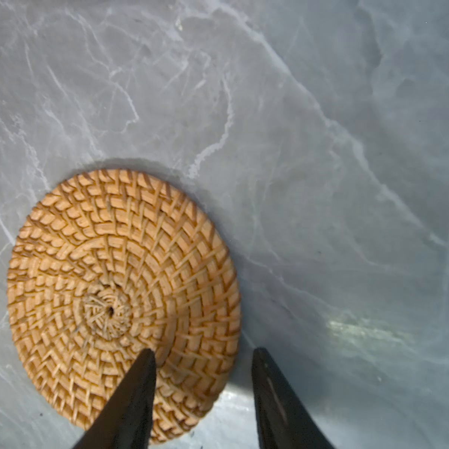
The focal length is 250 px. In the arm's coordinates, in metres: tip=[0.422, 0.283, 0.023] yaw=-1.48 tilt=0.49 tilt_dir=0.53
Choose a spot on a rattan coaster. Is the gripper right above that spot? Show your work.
Rattan coaster: pixel (123, 278)
Where the gripper would land: (206, 359)
Error right in the image ≈ -0.036 m
Error up in the image ≈ 0.027 m
Image right, in the arm's axes = (cos(yaw), sin(yaw)) = (cos(-1.48), sin(-1.48)) = (0.091, -0.996)
Image up, in the arm's axes = (-sin(yaw), cos(yaw)) = (0.996, 0.091)
Move = error right × image right + error up × image up = -0.036 × (0.091, -0.996) + 0.027 × (0.996, 0.091) = (0.024, 0.038) m
Target = tip + move = (0.422, 0.283) + (0.024, 0.038) = (0.446, 0.321) m
Distance to move = √(0.024² + 0.038²) = 0.045 m
Lined up (within 0.02 m)? 0.045 ≥ 0.02, so no
